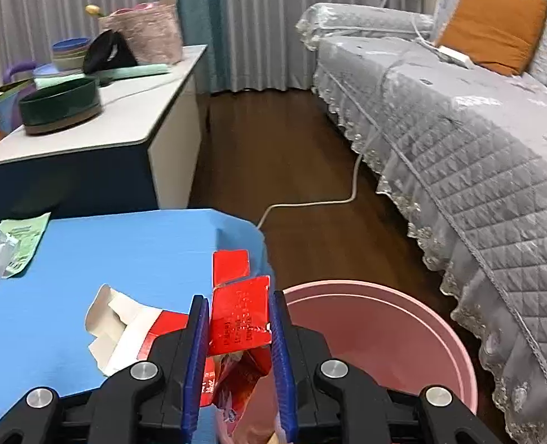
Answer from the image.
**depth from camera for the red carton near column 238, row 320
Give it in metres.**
around 0.117 m

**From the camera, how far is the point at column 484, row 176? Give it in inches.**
around 19.5 in

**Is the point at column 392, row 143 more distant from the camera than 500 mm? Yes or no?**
yes

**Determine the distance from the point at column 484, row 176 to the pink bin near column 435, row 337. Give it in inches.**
around 12.4 in

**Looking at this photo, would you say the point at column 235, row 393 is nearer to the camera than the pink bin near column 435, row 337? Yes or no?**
yes

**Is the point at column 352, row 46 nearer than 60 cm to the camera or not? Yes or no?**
no

